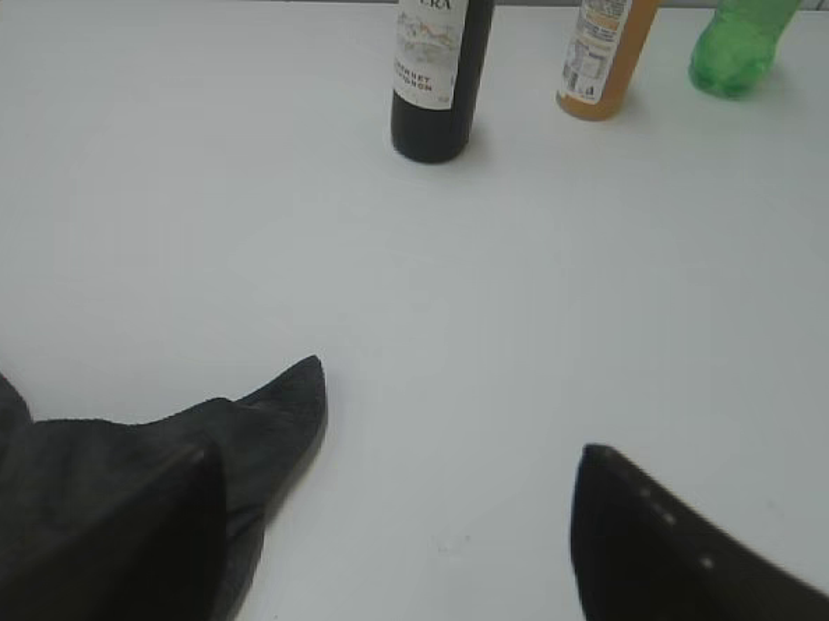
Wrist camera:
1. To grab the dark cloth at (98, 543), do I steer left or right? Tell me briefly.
Hmm, left.
